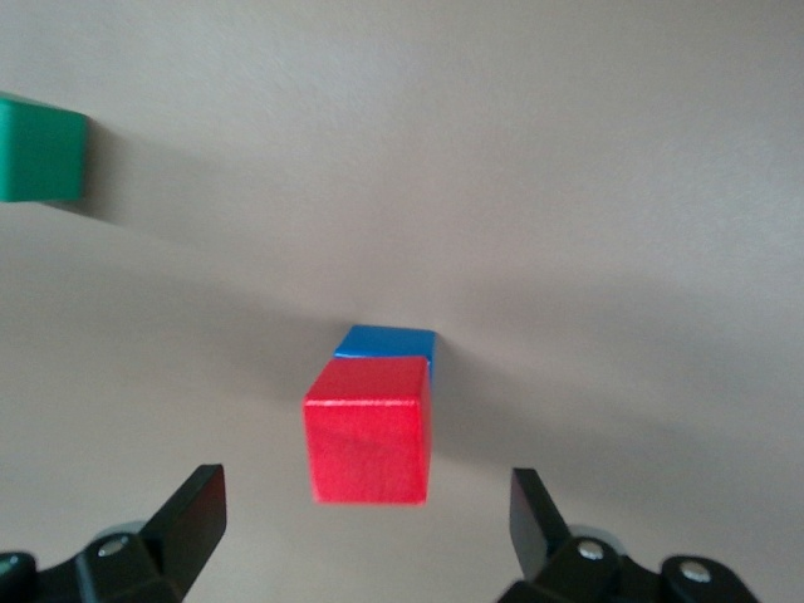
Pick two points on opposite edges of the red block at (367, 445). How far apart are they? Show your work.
Actual size ≈ 6.6 cm
Endpoints: (367, 358), (367, 503)
Apparent size = 503 - 358 = 145 px
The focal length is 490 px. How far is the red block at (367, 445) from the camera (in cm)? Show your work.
Distance = focal length · actual size / apparent size = 490 · 6.6 / 145 = 22.3 cm
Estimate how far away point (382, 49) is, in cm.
25.6
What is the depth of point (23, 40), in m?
0.272
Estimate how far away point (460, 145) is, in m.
0.263
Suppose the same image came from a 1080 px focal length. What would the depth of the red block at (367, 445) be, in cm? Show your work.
Distance = focal length · actual size / apparent size = 1080 · 6.6 / 145 = 49.2 cm
